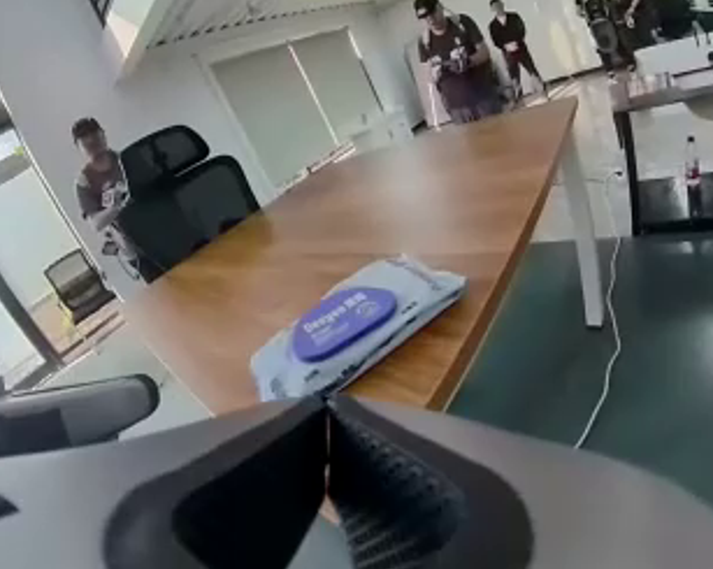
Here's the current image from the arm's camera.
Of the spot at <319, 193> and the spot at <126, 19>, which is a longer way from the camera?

The spot at <126, 19>

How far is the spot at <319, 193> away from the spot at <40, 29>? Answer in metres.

Roughly 4.12 metres

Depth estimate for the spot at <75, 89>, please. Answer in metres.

Roughly 2.64 metres

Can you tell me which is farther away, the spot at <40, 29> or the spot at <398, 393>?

The spot at <40, 29>

